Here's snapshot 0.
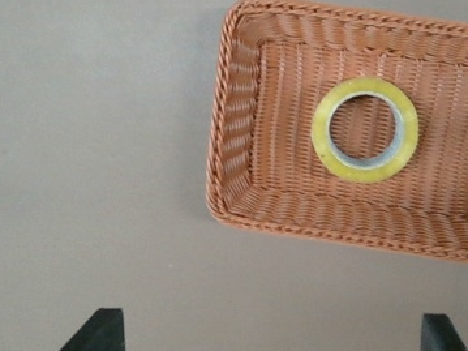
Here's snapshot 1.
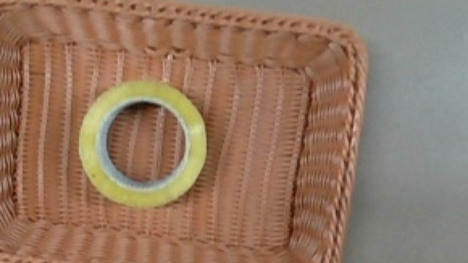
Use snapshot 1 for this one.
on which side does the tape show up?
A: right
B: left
B
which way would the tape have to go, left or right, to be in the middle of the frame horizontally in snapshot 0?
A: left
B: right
A
